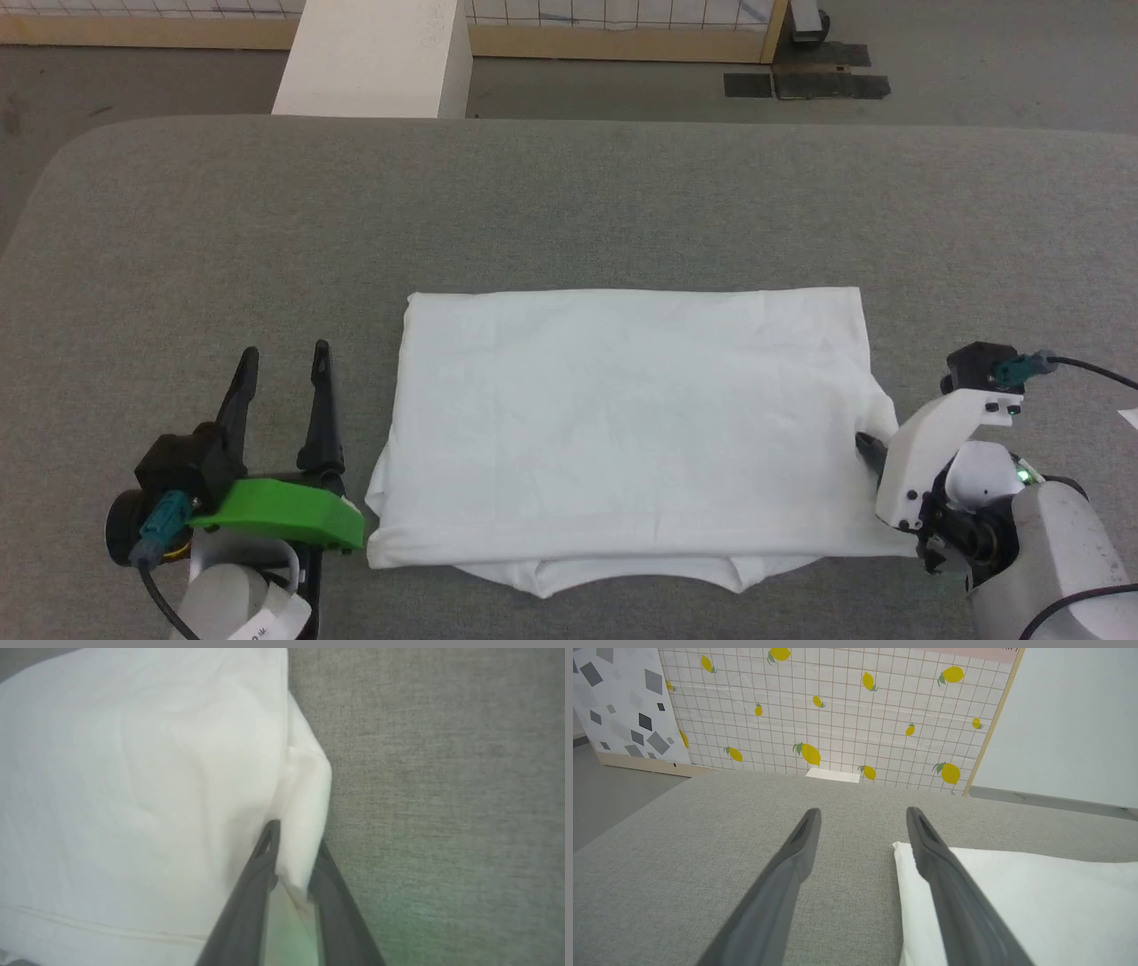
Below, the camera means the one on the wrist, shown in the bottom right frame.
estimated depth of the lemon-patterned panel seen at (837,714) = 32.0 inches
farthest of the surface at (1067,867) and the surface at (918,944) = The surface at (1067,867)
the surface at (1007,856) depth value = 10.6 inches
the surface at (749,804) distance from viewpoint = 13.1 inches
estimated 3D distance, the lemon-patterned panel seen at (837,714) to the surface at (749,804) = 23.2 inches
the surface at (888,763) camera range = 35.3 inches
